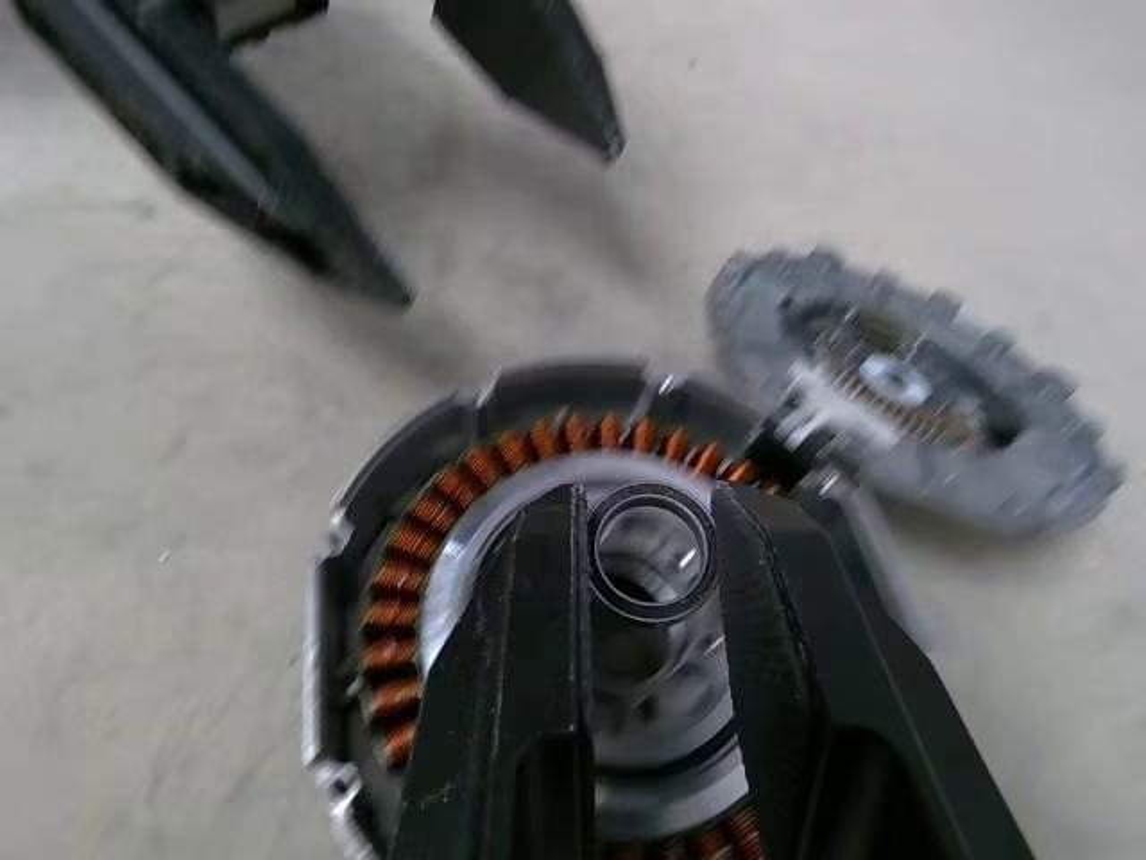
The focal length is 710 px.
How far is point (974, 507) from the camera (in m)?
0.122
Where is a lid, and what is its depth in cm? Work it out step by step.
Location: (917, 398)
Endpoints: (712, 290), (1110, 494)
Size in the image = √((1110 - 712)² + (494 - 290)²) = 447 px
Real size ≈ 8.6 cm
Depth = focal length × real size / size in the image = 710 × 8.6 / 447 = 13.7 cm
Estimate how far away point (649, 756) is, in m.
0.099
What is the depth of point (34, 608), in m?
0.113
